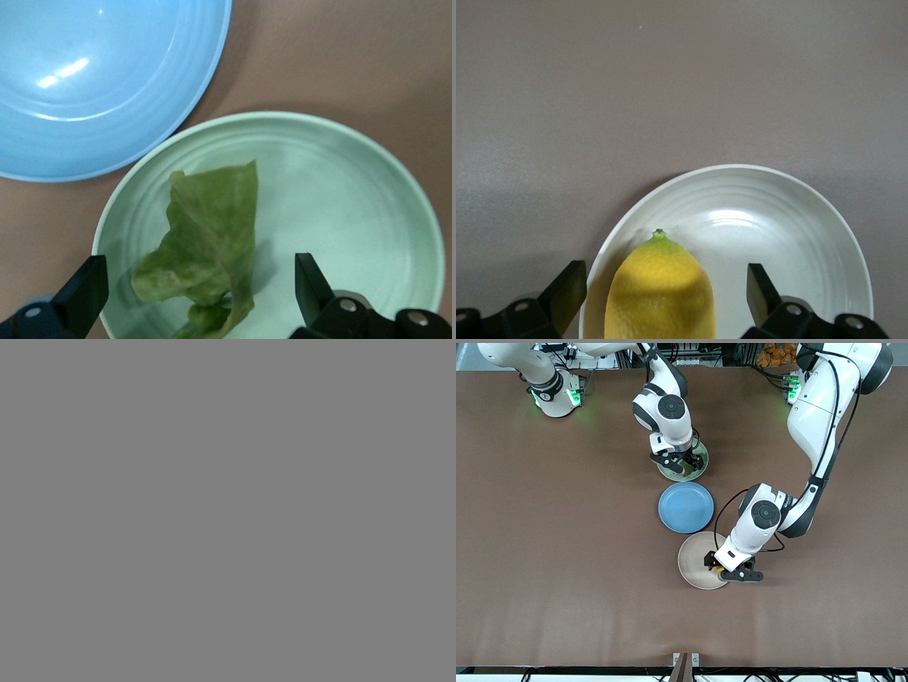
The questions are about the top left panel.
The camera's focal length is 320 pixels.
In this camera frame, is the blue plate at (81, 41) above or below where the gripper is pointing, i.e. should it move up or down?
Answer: Up
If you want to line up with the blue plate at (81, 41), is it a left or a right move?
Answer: Left
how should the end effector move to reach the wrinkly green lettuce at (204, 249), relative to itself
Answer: Right 0.1cm, up 0.3cm, forward 0.4cm
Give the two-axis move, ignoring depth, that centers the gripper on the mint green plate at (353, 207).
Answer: Right 8.6cm, up 2.0cm
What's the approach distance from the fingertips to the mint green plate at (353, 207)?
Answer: ~2.2cm
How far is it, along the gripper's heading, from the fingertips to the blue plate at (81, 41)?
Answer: ~2.5cm
